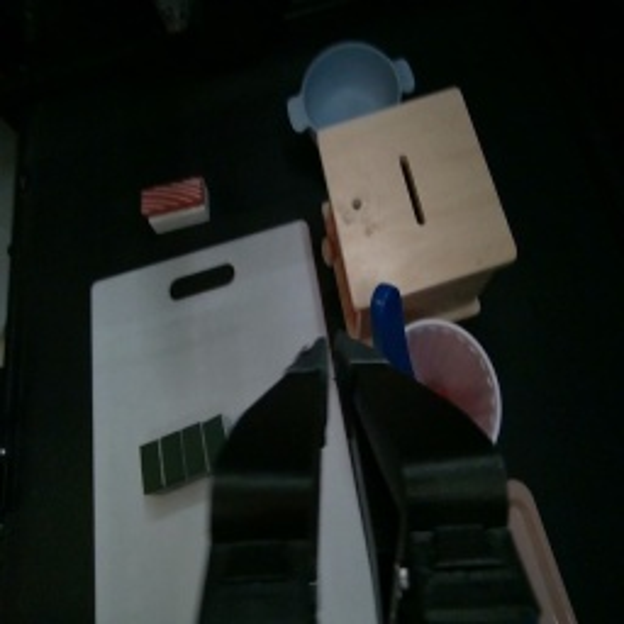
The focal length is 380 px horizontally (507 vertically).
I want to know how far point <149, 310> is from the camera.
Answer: Estimated at 17.0 inches.
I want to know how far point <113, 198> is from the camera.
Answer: Estimated at 18.2 inches.
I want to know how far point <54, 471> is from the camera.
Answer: Estimated at 15.6 inches.
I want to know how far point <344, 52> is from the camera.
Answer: Estimated at 18.3 inches.
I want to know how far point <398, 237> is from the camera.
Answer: Estimated at 13.4 inches.
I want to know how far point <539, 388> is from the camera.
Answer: Estimated at 16.0 inches.
